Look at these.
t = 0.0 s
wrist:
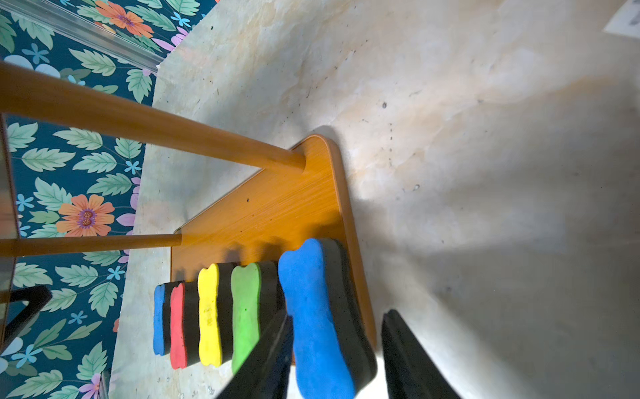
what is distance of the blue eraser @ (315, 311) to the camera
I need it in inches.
The camera sees the blue eraser @ (315, 311) at a depth of 4 inches.
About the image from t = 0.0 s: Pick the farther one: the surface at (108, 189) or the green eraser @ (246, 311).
Of the surface at (108, 189) and the green eraser @ (246, 311), the camera is farther from the surface at (108, 189).
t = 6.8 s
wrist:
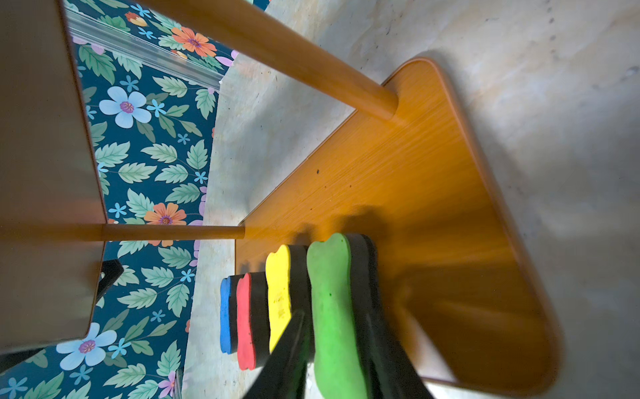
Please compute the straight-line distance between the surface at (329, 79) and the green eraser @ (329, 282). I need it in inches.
Measured point to point, the surface at (329, 79) and the green eraser @ (329, 282) are 4 inches apart.
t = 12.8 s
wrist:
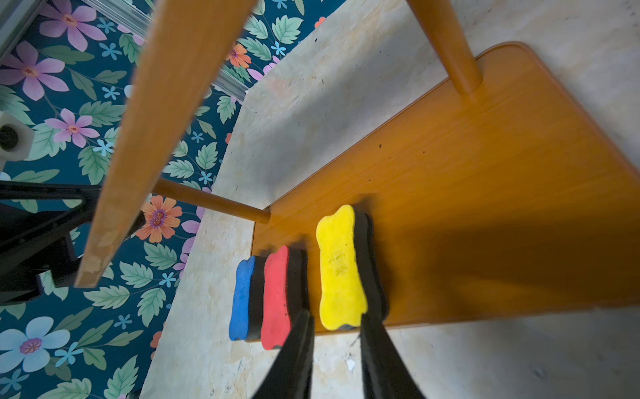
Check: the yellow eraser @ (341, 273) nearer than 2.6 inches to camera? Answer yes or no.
No.
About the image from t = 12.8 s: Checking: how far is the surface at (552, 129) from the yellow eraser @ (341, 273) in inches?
The actual distance between the surface at (552, 129) and the yellow eraser @ (341, 273) is close to 5 inches.
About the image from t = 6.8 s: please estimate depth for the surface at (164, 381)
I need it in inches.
The surface at (164, 381) lies at roughly 23 inches from the camera.
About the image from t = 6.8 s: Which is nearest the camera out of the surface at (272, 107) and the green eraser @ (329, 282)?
In the comparison between the surface at (272, 107) and the green eraser @ (329, 282), the closer to the camera is the green eraser @ (329, 282).
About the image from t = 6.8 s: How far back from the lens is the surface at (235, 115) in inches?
The camera is separated from the surface at (235, 115) by 16 inches.
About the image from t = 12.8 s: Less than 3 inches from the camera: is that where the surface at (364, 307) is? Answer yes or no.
No.
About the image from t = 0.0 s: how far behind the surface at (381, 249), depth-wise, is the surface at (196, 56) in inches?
Relative to the camera, the surface at (196, 56) is deeper than the surface at (381, 249) by 9 inches.
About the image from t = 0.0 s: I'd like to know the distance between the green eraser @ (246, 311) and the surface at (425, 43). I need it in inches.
The distance from the green eraser @ (246, 311) to the surface at (425, 43) is 7 inches.
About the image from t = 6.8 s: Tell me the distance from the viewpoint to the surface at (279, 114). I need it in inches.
The surface at (279, 114) sits 10 inches from the camera.
